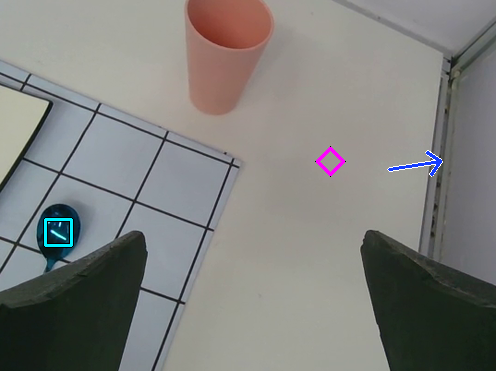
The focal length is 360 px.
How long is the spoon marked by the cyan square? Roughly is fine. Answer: Somewhere around 2 inches.
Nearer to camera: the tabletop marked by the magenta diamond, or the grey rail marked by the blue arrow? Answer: Pretty sure it's the tabletop.
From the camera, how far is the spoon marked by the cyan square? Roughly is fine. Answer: Somewhere near 13 inches.
